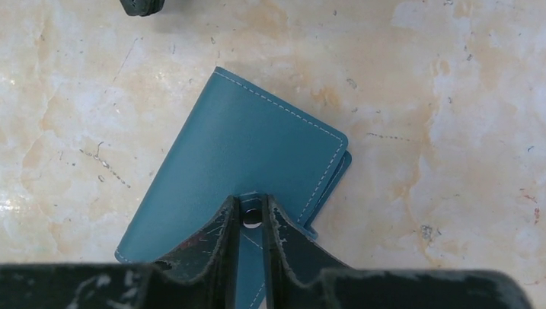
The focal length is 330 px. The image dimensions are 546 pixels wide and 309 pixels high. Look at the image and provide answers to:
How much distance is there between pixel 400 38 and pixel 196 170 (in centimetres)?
11.6

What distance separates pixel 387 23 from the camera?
0.161 metres

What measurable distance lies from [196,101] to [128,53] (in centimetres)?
4.7

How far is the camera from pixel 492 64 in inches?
6.44

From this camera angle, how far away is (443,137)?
0.549 feet

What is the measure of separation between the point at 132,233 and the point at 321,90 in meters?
0.114

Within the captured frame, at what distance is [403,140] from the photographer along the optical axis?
167 mm

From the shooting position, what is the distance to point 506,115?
0.166 metres

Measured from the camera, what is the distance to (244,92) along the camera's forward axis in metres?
0.143

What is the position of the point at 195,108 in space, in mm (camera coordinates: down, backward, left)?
(-21, -149, 35)

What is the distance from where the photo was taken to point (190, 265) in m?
0.074

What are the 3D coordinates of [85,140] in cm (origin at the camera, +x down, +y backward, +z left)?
(-0.7, -16.6, 9.7)

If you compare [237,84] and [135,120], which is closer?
[237,84]

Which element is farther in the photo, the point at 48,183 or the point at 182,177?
the point at 48,183

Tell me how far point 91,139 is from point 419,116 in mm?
167

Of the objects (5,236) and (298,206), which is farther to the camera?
(5,236)

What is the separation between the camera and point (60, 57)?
0.530 ft

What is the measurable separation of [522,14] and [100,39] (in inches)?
8.12

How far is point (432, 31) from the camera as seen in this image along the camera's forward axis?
0.530 feet

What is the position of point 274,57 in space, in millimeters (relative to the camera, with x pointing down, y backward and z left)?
(-48, -162, -1)

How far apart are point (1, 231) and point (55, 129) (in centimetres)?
6.6
